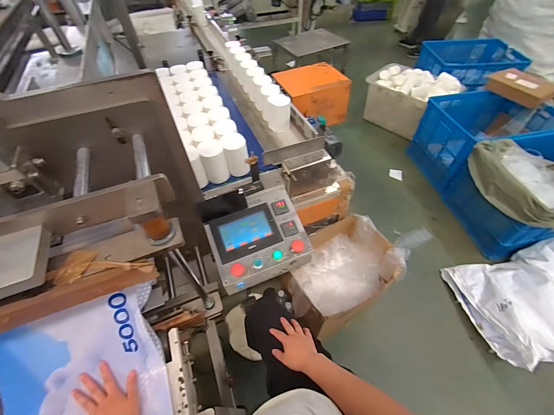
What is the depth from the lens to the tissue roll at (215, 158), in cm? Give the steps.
Edges: (207, 140), (221, 183)
True size across the view ≈ 16.3 cm
Size in the image = √((221 − 207)² + (183 − 140)²) = 45 px
Focal length ≈ 260 px
Depth = focal length × true size ÷ size in the image = 260 × 16.3 ÷ 45 = 94.2 cm
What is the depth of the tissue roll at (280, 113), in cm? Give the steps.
Edges: (279, 93), (280, 133)
True size across the view ≈ 16.8 cm
Size in the image = √((280 − 279)² + (133 − 93)²) = 40 px
Depth = focal length × true size ÷ size in the image = 260 × 16.8 ÷ 40 = 109.2 cm
